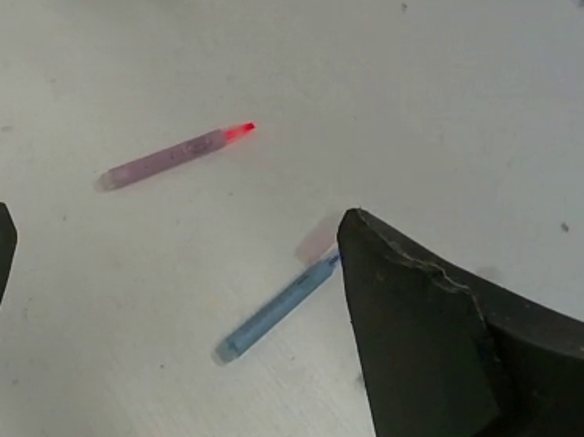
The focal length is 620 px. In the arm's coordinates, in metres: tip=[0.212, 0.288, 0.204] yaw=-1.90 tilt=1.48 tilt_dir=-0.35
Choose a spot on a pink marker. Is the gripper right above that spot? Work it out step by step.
Pink marker: at (185, 152)
Where the gripper would land: (108, 394)
Offset right in the image ≈ 0.032 m
Offset up in the image ≈ 0.140 m
Image right, in the arm's axes = (cos(yaw), sin(yaw)) = (cos(-1.90), sin(-1.90)) = (-0.323, -0.946)
Image up, in the arm's axes = (-sin(yaw), cos(yaw)) = (0.946, -0.323)
Move = offset right * image right + offset up * image up = 0.032 * (-0.323, -0.946) + 0.140 * (0.946, -0.323) = (0.122, -0.075) m
New position = tip + move = (0.212, 0.288) + (0.122, -0.075) = (0.334, 0.213) m
Length of the move = sqrt(0.122^2 + (-0.075)^2) = 0.143 m
Lined up (within 0.02 m)? 0.143 >= 0.02, so no
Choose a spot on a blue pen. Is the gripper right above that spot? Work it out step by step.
Blue pen: at (313, 278)
Where the gripper would land: (108, 394)
Offset right in the image ≈ 0.109 m
Offset up in the image ≈ 0.068 m
Image right, in the arm's axes = (cos(yaw), sin(yaw)) = (cos(-1.90), sin(-1.90)) = (-0.323, -0.946)
Image up, in the arm's axes = (-sin(yaw), cos(yaw)) = (0.946, -0.323)
Move = offset right * image right + offset up * image up = 0.109 * (-0.323, -0.946) + 0.068 * (0.946, -0.323) = (0.029, -0.125) m
New position = tip + move = (0.212, 0.288) + (0.029, -0.125) = (0.241, 0.163) m
Length of the move = sqrt(0.029^2 + (-0.125)^2) = 0.128 m
Lined up (within 0.02 m)? 0.128 >= 0.02, so no
